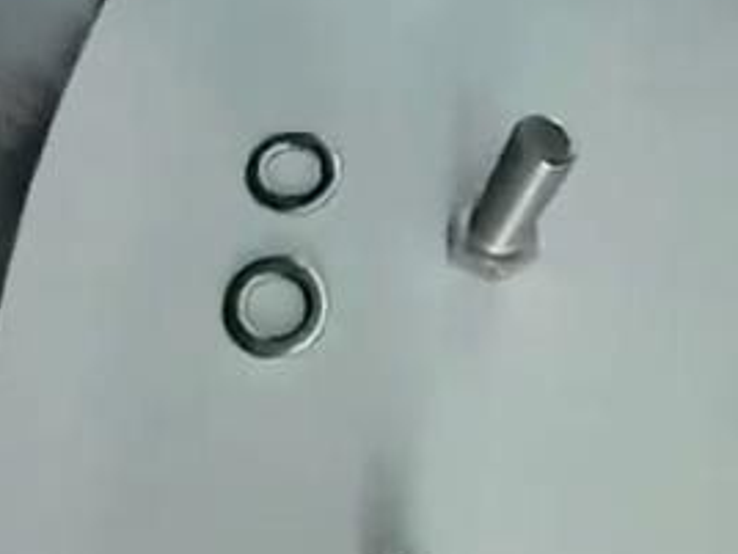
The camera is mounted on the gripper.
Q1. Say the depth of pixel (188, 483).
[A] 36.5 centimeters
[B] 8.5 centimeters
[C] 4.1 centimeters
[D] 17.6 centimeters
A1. D

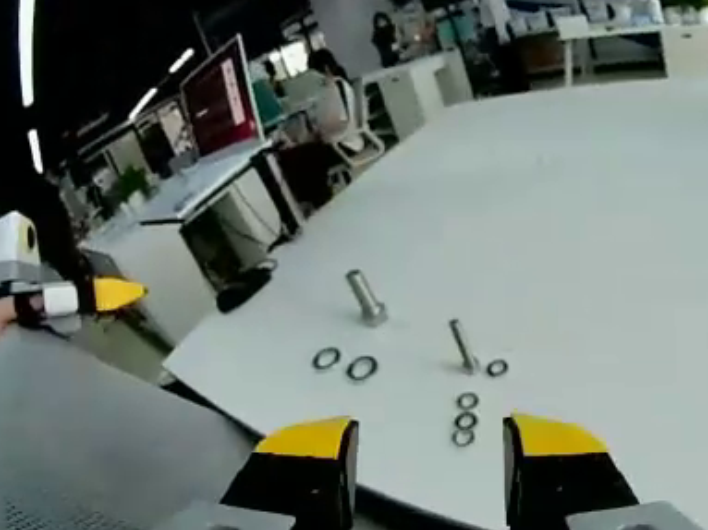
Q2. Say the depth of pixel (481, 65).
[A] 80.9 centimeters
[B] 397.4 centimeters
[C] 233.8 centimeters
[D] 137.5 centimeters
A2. B

